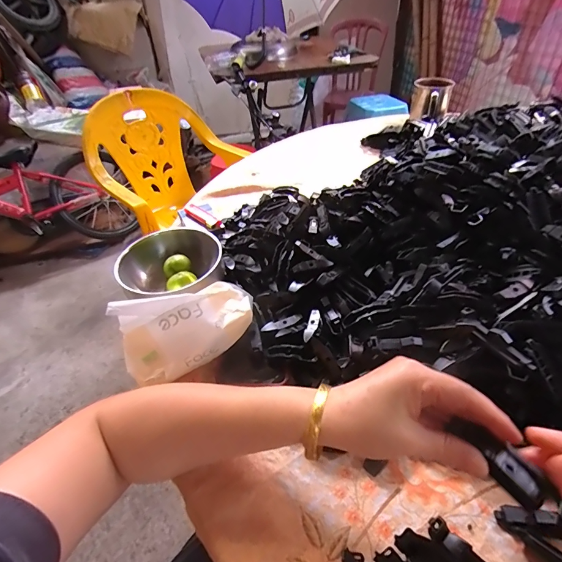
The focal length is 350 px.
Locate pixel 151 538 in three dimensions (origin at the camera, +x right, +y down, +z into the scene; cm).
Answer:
(-33.6, 66.9, 90.4)

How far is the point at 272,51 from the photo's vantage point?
182.8 centimetres

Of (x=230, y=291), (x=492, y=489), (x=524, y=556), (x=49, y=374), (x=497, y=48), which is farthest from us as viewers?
(x=497, y=48)

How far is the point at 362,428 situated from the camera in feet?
0.759

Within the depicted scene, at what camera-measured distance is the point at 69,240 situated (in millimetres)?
1637

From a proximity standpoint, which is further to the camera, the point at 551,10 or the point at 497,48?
the point at 497,48

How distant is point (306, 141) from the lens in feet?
2.832

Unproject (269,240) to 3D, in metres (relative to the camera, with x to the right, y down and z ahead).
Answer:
(-0.016, -0.054, 0.472)

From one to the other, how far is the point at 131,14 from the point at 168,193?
1.667m

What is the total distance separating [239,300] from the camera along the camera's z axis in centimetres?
37.8

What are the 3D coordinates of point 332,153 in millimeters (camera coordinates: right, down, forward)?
(127, -318, 867)

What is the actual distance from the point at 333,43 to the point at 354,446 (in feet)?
8.648

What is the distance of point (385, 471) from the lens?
306mm

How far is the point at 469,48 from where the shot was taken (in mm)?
2256

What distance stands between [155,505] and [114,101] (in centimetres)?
128.1

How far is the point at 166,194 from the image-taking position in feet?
4.699

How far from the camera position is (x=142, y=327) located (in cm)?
35.4

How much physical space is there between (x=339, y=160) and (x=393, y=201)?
431mm

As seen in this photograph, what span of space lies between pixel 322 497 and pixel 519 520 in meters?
0.152

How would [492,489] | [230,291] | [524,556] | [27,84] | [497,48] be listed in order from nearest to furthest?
1. [524,556]
2. [492,489]
3. [230,291]
4. [27,84]
5. [497,48]

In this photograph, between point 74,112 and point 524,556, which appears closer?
point 524,556

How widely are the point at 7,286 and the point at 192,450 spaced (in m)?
1.753

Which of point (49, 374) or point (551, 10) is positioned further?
point (551, 10)
